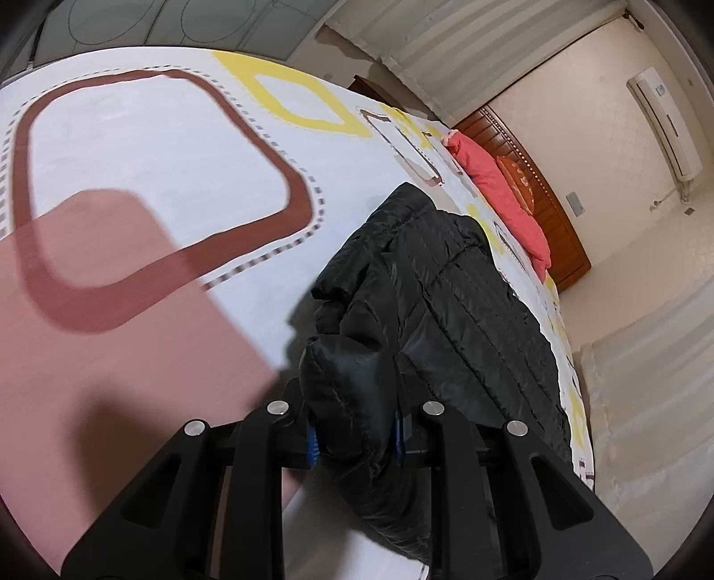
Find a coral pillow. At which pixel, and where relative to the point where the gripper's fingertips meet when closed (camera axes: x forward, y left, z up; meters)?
(504, 196), offset (1.050, -0.741, 0.489)

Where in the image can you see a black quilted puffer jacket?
(451, 295)

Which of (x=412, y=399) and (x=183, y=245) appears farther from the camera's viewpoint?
(x=183, y=245)

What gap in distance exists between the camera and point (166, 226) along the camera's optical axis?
0.419 feet

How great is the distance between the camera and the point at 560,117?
114.9cm

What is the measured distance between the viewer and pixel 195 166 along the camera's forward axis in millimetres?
160

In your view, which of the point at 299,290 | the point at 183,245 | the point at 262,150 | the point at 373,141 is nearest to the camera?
the point at 183,245

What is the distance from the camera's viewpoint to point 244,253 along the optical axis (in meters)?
0.158

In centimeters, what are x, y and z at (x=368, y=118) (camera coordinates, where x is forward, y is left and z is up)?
(50.6, -2.7, 36.0)

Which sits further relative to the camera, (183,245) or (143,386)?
(183,245)

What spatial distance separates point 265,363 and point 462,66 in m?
1.944

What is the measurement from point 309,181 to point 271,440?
0.735ft

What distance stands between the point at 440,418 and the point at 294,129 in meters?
0.308

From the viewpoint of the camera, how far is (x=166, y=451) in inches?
2.07

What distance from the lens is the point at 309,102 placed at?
0.338 meters

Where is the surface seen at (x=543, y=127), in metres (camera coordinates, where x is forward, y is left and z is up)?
(1.253, -1.216, 1.039)

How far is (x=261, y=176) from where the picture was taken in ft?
0.656

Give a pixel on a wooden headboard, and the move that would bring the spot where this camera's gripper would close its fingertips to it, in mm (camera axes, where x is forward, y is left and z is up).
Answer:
(545,196), offset (1296, -1236, 631)

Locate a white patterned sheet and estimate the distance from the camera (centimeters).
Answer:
[156,147], 14.1 centimeters

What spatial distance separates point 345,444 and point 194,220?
5.76 inches

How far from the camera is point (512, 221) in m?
1.163
